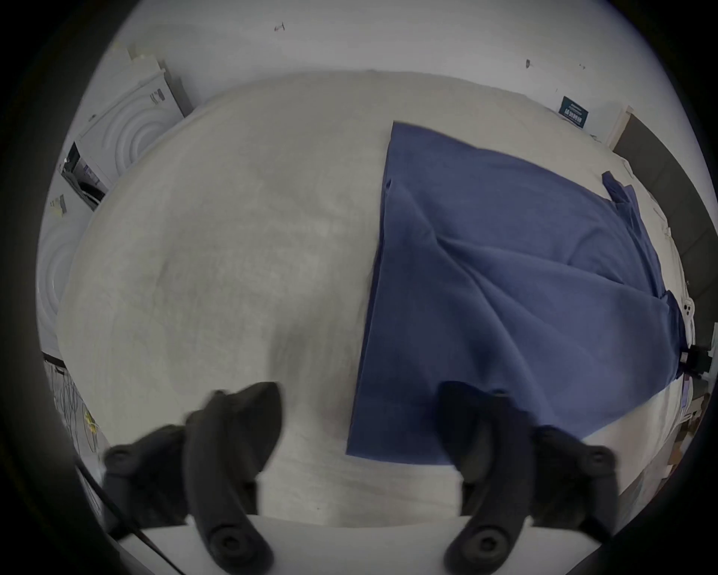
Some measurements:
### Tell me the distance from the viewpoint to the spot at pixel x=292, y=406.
113 mm

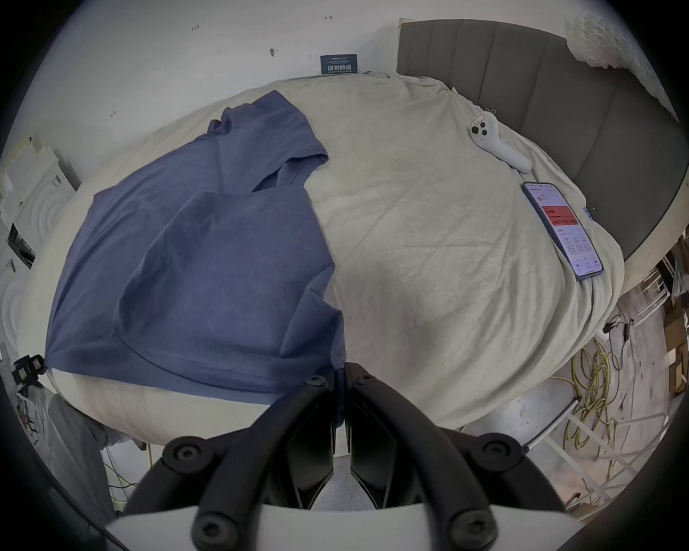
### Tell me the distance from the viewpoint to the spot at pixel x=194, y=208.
188 mm

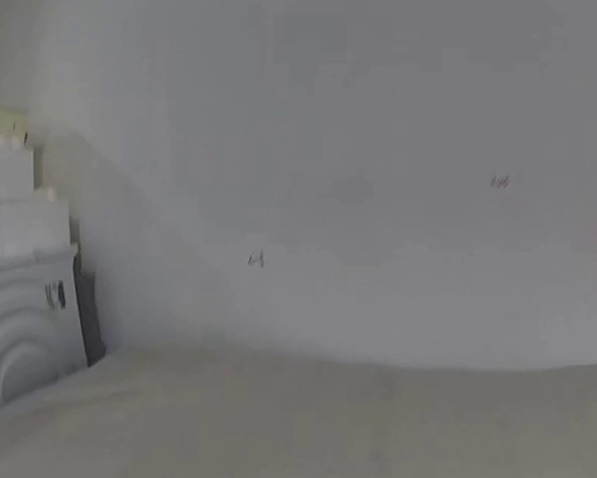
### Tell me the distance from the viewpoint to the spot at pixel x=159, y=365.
1053 mm

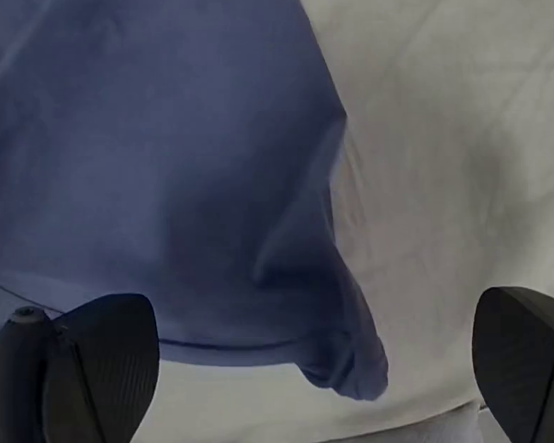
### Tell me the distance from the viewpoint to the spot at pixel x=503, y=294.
115 mm

